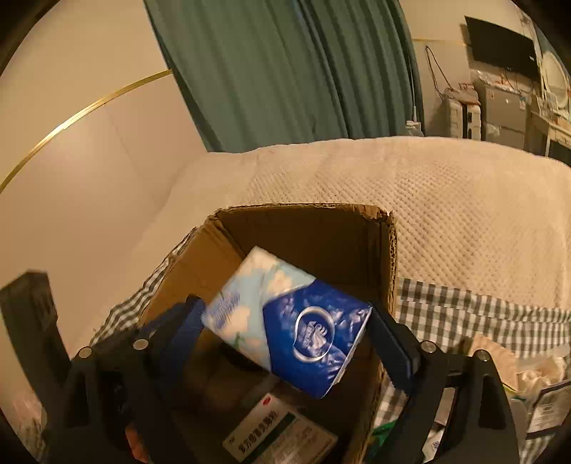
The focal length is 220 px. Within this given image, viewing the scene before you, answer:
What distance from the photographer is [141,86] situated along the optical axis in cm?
53.0

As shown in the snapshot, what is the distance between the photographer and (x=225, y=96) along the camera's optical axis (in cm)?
88.9

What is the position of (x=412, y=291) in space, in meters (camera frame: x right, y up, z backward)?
(0.162, -0.065, -0.241)

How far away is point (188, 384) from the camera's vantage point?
0.201 m

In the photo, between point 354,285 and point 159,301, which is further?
point 354,285

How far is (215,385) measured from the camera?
0.728ft

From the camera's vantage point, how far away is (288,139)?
53.10 inches

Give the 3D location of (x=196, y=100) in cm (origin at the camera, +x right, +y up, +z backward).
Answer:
(-37.7, 59.4, -74.6)

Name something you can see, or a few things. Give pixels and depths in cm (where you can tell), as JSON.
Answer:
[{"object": "cream blanket", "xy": [428, 200], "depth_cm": 27.9}, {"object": "open cardboard box", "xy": [357, 243], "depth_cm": 20.8}, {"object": "medicine box", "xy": [278, 432]}]

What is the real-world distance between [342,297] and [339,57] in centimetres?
218.8

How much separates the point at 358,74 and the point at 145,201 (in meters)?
1.951

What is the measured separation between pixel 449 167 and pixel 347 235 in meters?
0.269

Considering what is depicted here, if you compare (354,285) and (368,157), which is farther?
(368,157)

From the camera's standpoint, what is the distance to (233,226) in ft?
0.860

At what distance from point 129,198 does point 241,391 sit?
695 mm

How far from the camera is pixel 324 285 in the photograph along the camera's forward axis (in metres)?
0.099

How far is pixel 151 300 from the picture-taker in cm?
18.7

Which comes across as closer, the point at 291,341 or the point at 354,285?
the point at 291,341
